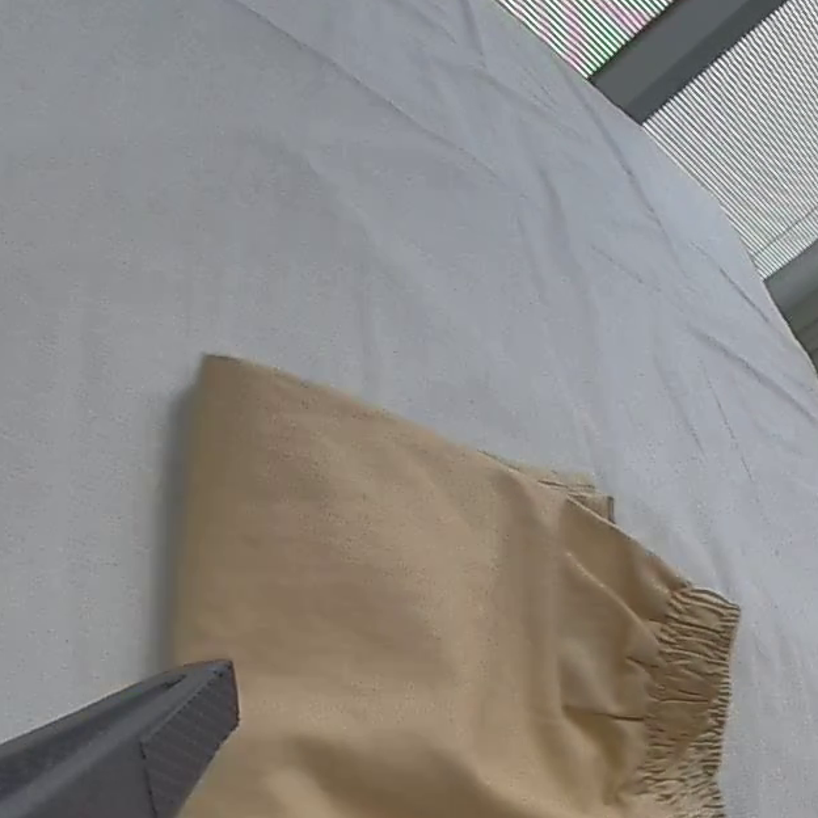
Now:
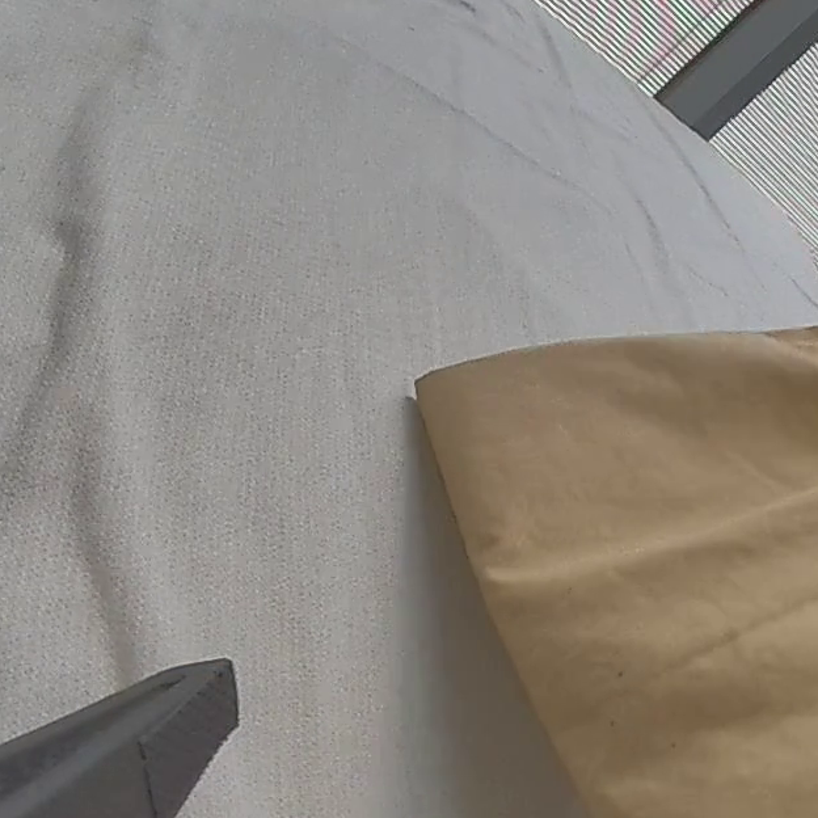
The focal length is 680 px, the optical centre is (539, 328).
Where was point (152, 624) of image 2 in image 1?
out of view
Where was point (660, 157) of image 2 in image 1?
[579, 134]
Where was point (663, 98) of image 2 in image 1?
[596, 79]
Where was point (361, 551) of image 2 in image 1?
[56, 565]
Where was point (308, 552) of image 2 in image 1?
out of view
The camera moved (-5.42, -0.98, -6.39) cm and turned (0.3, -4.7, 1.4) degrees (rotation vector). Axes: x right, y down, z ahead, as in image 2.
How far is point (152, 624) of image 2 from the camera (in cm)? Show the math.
In image 1: out of view, so can't triangulate
Depth ≈ 16.4 cm
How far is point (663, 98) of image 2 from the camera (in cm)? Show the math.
In image 1: (596, 79)
Lens distortion: too large to triangulate
Depth ≈ 144.5 cm
